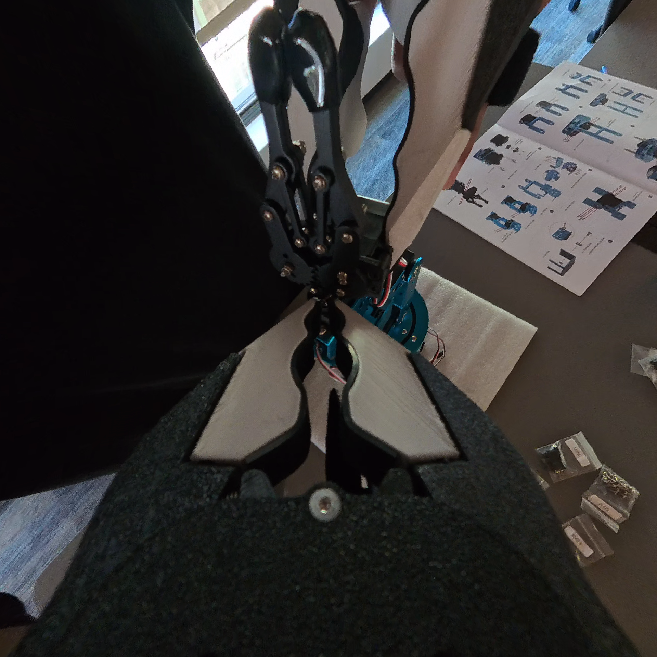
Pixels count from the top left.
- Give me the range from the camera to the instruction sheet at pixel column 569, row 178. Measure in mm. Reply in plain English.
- From where the picture was taken, the instruction sheet at pixel column 569, row 178 is about 446mm away.
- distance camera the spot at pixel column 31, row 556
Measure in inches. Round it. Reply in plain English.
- Measured from the camera, the spot at pixel column 31, row 556 is 56in away.
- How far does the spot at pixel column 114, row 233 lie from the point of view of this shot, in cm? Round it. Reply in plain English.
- Seen from the camera, the spot at pixel column 114, row 233 lies at a depth of 21cm.
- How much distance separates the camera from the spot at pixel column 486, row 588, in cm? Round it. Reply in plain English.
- Looking through the camera, the spot at pixel column 486, row 588 is about 4cm away.
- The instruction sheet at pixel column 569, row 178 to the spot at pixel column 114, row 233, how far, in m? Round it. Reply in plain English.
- The Euclidean distance from the instruction sheet at pixel column 569, row 178 to the spot at pixel column 114, row 233 measures 0.63m.
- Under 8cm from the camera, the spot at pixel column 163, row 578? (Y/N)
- Y
